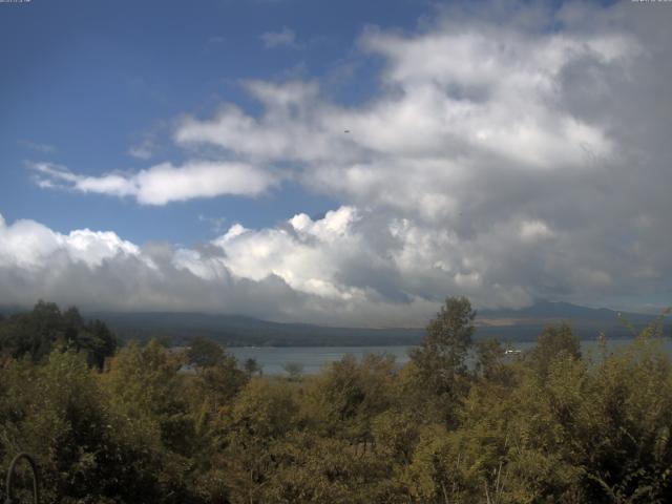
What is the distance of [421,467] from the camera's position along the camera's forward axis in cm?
1312

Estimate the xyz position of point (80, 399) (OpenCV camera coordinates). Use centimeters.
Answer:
(-477, 275, 1236)

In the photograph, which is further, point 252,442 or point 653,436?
point 252,442

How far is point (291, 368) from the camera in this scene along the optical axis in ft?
228

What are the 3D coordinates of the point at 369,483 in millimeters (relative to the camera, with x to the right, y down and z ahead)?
(685, 4794, 13703)

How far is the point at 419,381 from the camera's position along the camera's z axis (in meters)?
34.2

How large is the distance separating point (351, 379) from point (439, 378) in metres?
4.51

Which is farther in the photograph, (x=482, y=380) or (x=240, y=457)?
(x=482, y=380)

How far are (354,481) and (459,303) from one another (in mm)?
21953

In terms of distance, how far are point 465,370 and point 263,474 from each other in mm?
21747

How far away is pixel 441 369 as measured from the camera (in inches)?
1341

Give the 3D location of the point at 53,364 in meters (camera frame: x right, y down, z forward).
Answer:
(-6.07, 2.42, 14.20)

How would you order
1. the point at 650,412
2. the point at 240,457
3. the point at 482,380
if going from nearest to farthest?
1. the point at 650,412
2. the point at 240,457
3. the point at 482,380

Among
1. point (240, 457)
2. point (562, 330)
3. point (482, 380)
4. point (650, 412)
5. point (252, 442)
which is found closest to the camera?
point (650, 412)

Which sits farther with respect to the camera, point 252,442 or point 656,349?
point 252,442

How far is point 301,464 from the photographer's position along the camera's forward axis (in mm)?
13586

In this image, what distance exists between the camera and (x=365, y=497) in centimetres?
1331

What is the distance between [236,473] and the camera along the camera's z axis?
14344mm

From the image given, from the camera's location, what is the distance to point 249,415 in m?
25.1

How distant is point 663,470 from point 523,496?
95.5 inches

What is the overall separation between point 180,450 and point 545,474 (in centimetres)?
1274

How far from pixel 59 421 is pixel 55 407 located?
1.90ft

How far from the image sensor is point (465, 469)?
13711 mm
